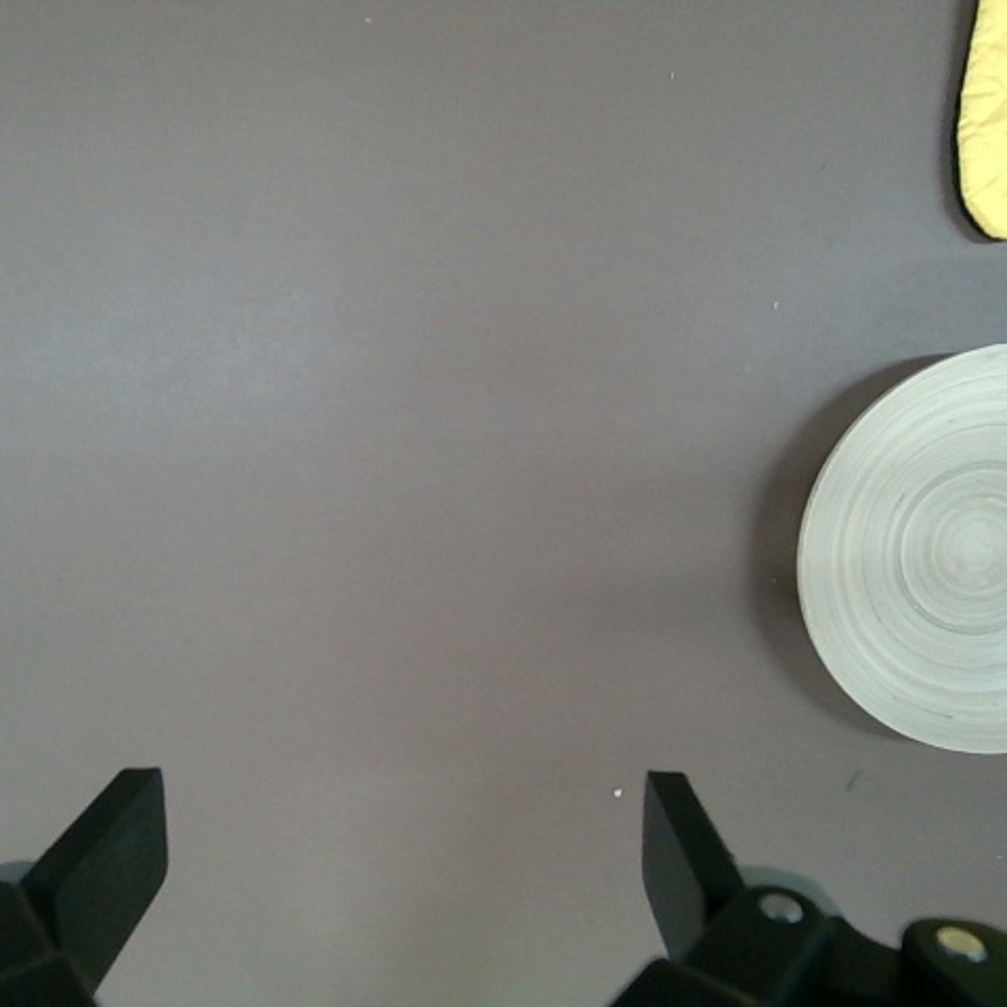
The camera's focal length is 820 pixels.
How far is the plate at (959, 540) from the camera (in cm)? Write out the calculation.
Actual span ≈ 28.6 cm
Edges: (958, 357), (958, 750)
Apparent span = 750 − 357 = 393 px
Distance from the camera = focal length × actual span / apparent span = 820 × 28.6 / 393 = 59.7 cm
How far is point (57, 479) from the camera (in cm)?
61.3
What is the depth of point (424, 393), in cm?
60.3
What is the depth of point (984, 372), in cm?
56.0
